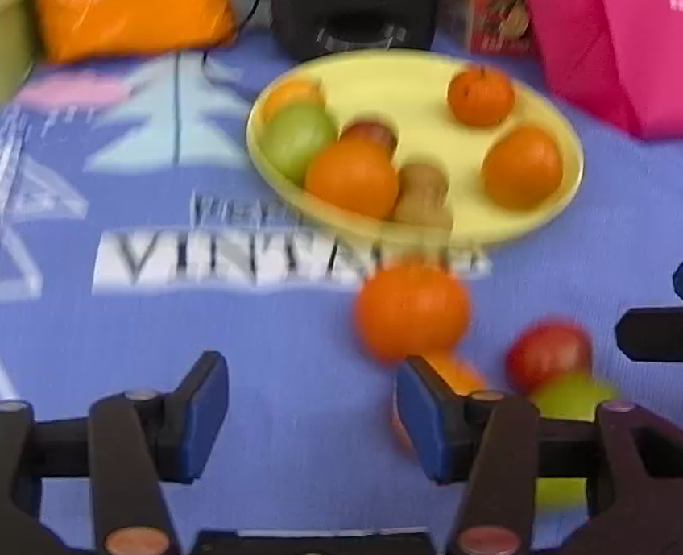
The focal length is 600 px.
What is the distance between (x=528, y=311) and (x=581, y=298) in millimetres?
29

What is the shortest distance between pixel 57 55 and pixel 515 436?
0.439m

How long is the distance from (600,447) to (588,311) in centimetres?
18.2

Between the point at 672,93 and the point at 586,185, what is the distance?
136 millimetres

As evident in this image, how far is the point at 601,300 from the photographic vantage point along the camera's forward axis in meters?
0.258

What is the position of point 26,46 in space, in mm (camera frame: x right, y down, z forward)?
(-241, -174, 393)

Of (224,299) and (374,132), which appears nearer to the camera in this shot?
(224,299)

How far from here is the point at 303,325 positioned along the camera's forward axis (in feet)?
0.747

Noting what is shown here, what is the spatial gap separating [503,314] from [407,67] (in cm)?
22.6

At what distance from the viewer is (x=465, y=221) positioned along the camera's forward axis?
295 millimetres

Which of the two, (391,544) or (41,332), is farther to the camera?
(41,332)

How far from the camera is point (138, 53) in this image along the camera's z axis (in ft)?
1.396

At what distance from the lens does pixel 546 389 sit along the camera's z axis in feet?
0.615

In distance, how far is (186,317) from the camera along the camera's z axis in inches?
8.88

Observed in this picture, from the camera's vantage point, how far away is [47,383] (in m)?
0.193

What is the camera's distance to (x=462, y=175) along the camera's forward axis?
32.6cm

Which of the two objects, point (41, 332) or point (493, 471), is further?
point (41, 332)

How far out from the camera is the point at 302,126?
30.5 centimetres

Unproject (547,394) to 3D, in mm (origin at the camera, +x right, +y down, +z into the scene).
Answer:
(66, 38, 185)

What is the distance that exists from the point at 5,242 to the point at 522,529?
0.258 metres

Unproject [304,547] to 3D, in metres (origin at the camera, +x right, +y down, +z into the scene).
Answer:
(-0.004, 0.031, 0.064)

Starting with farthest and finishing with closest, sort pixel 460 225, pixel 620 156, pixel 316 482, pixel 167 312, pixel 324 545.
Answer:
pixel 620 156, pixel 460 225, pixel 167 312, pixel 316 482, pixel 324 545

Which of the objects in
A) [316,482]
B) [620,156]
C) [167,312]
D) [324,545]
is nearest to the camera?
[324,545]
